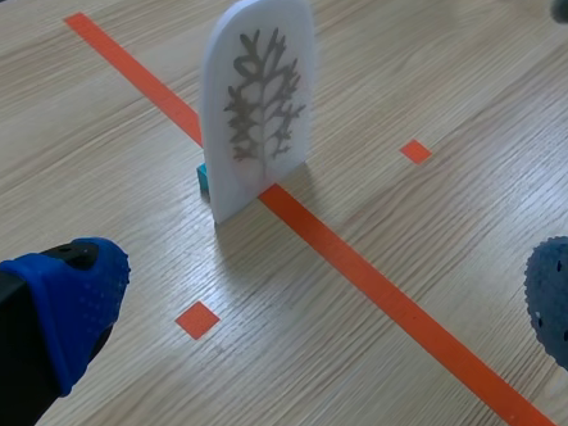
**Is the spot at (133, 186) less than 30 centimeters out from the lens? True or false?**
false

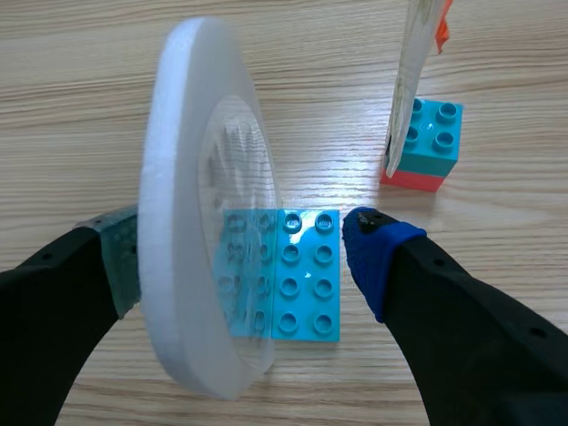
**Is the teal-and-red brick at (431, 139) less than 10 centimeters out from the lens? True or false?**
false

